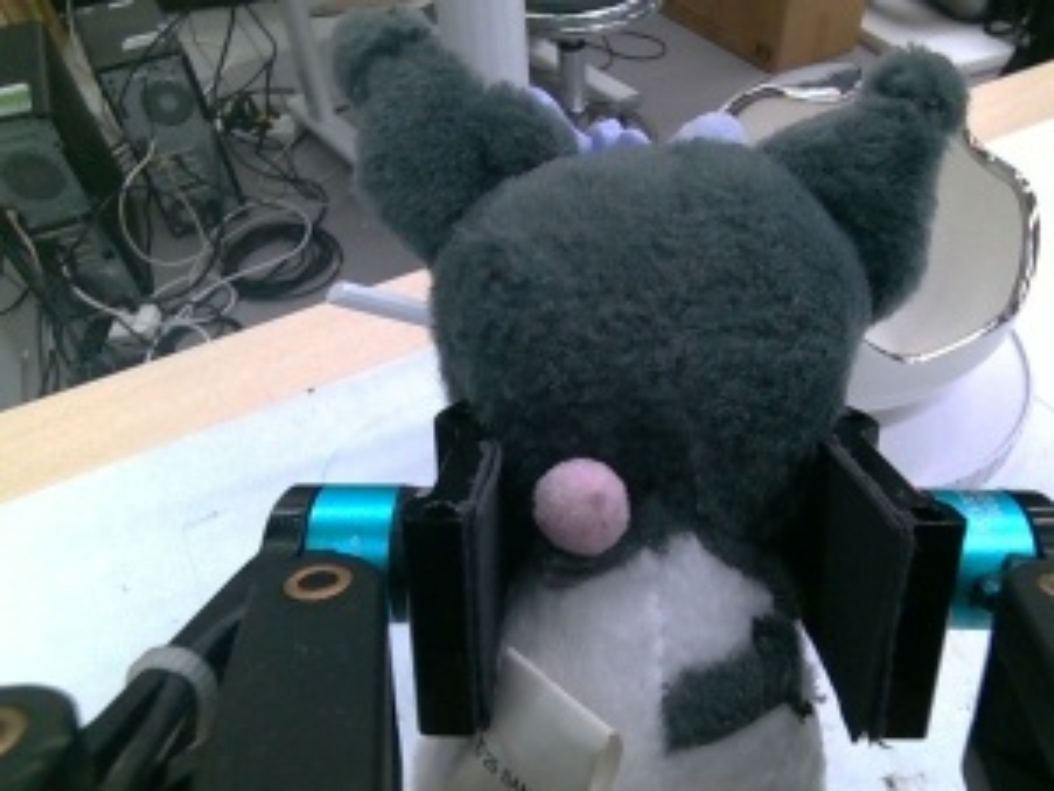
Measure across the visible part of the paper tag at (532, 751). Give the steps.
Physical span ≈ 1.4 cm
Opposite edges: (488, 731), (608, 787)
Span in the image = √((608 - 488)² + (787 - 731)²) = 132 px
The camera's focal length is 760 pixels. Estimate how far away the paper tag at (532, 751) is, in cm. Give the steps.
Distance = focal length × physical span / span in the image = 760 × 1.4 / 132 = 8.1 cm
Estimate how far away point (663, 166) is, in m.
0.085
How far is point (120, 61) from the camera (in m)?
1.251
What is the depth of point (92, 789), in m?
0.053
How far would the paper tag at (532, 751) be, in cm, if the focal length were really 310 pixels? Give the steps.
Distance = focal length × physical span / span in the image = 310 × 1.4 / 132 = 3.3 cm
